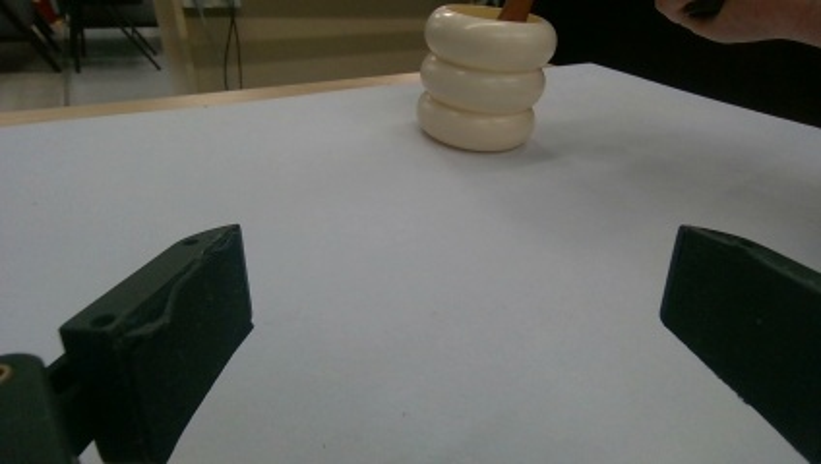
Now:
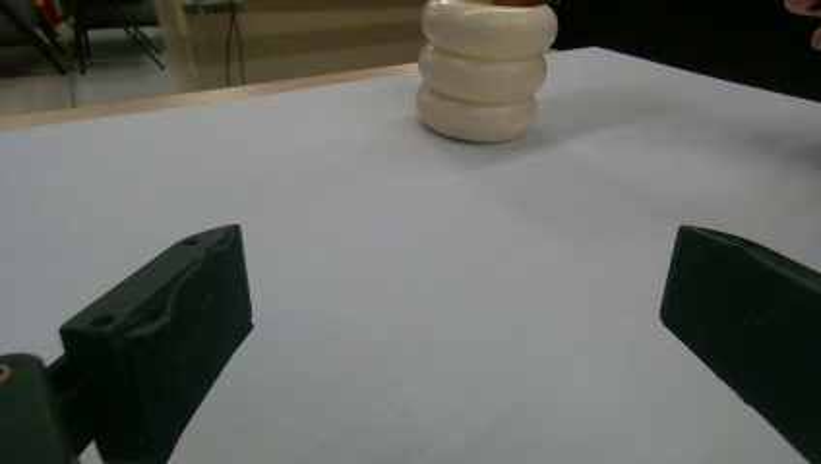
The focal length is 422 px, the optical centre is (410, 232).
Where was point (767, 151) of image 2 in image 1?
[756, 169]
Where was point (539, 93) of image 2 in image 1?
[537, 106]
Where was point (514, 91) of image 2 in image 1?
[513, 103]
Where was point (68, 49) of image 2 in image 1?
[63, 47]
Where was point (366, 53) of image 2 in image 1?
[365, 61]
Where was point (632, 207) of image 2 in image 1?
[626, 219]
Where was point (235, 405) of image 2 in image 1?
[237, 402]
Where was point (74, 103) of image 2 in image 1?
[68, 101]
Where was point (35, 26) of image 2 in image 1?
[31, 22]
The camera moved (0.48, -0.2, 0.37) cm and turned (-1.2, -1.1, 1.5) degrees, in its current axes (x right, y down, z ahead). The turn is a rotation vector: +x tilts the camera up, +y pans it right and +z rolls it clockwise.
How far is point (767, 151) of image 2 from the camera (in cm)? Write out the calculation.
Match in image 1: (756, 169)
Lens distortion: small
With the camera's turn undone = (756, 169) rotated by (1.2, 1.1, -1.5) degrees = (769, 150)
Shift in x = 769 - 767 = 2 px, too small to triangulate
Estimated depth ≈ 36.3 cm
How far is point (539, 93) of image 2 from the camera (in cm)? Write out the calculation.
Match in image 1: (537, 106)
Lens distortion: small
With the camera's turn undone = (537, 106) rotated by (1.2, 1.1, -1.5) degrees = (543, 92)
Shift in x = 543 - 539 = 4 px, too small to triangulate
Estimated depth ≈ 45.8 cm
